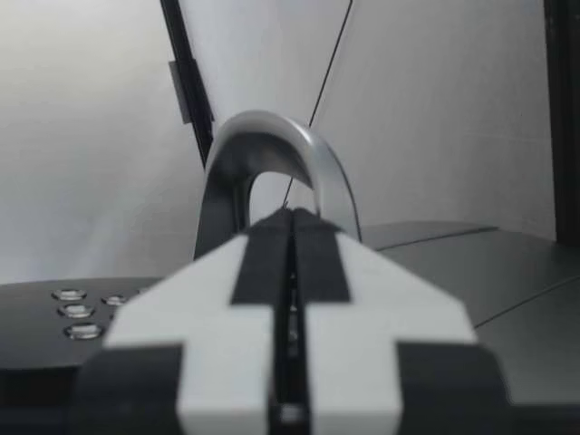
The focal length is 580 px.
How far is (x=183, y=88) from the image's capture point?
2.716 ft

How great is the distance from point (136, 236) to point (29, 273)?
16.9 cm

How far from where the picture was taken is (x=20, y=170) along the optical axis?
2.730 feet

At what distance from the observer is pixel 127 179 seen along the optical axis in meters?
0.859

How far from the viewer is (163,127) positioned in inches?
33.45

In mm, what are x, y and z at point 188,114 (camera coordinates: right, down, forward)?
(-144, -162, 837)

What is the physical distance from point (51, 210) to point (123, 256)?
124mm

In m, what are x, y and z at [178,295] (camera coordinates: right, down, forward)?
(-0.014, 0.009, 0.076)

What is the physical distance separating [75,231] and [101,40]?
0.281 metres

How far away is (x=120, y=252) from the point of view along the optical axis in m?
0.883

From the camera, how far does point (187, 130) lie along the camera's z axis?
2.816ft

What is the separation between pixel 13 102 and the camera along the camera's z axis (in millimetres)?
810

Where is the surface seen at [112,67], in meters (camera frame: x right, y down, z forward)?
(-0.249, -0.226, 0.823)

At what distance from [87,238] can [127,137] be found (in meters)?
0.165

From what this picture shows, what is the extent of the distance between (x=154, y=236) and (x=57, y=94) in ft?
0.805

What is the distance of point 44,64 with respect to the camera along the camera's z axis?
80.6cm

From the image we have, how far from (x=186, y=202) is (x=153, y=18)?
0.880ft

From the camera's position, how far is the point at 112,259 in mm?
884
